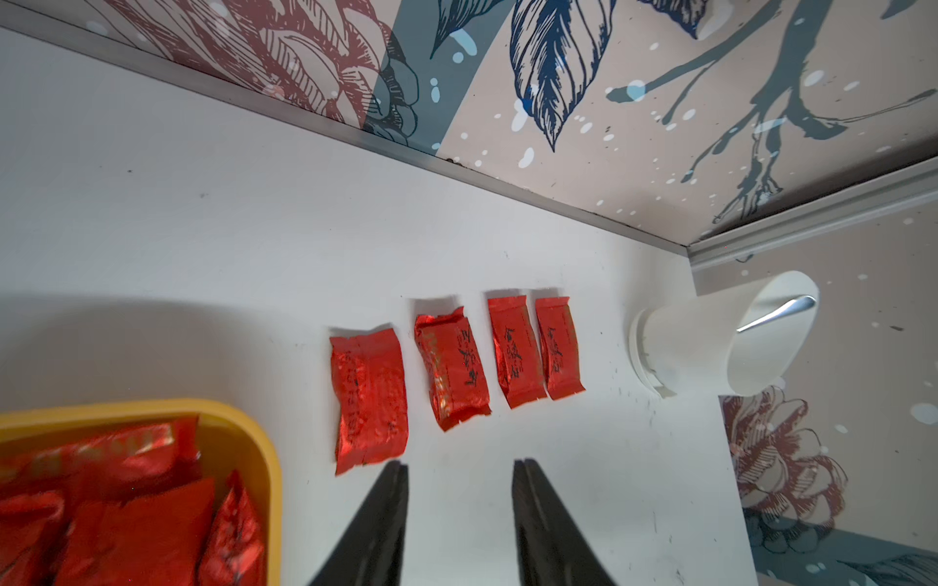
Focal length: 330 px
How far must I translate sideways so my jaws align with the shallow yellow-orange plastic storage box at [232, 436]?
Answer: From here, 13.1 cm to the left.
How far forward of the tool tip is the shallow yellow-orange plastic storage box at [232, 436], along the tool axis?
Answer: 6.8 cm.
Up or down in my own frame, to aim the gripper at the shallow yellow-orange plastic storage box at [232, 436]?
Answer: Shift down.
